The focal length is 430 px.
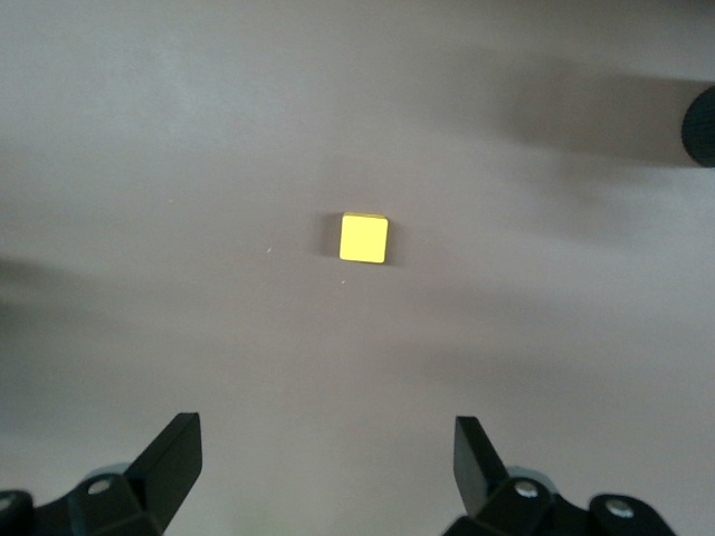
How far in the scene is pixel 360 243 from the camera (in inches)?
18.99

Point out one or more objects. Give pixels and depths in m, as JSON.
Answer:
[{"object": "block", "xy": [364, 237], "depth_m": 0.481}]

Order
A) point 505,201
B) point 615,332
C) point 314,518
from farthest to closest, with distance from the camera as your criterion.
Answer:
point 314,518
point 615,332
point 505,201

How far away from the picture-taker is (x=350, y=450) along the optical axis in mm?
592

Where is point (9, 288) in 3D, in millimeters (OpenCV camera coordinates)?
(-444, 24, 542)

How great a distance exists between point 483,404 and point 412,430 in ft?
0.331

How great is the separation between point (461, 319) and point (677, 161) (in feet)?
1.041

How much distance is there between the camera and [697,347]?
0.560 metres

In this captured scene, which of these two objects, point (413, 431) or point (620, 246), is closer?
point (620, 246)

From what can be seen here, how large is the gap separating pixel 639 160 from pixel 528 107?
14.9 cm

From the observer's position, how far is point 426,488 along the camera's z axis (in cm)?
60.5

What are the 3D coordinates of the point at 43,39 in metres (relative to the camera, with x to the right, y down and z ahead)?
(-0.356, -0.258, 0.481)

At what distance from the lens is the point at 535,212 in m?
0.523

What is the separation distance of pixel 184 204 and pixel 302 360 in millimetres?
243

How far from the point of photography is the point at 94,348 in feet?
1.836

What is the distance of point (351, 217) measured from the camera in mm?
477

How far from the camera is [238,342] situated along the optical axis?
1.830 feet
